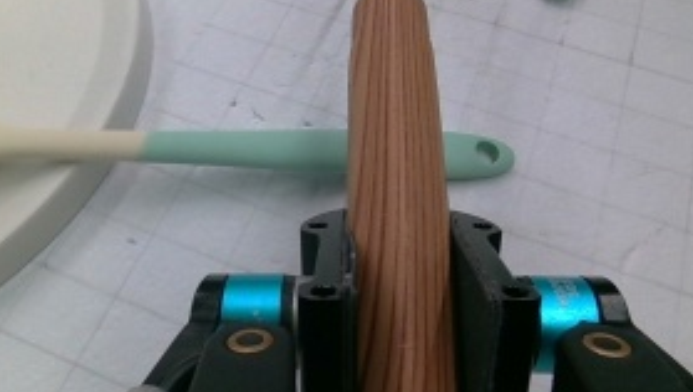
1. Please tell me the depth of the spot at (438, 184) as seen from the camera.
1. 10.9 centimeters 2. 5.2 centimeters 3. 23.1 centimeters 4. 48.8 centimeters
1
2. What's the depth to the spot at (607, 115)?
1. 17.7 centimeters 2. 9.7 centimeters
1
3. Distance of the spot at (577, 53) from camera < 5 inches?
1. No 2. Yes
1
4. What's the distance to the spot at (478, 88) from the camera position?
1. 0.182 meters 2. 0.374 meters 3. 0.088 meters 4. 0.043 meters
1
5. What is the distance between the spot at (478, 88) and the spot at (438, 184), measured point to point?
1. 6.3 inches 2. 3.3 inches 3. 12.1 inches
2
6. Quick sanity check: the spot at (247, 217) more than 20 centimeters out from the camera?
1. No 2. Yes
1
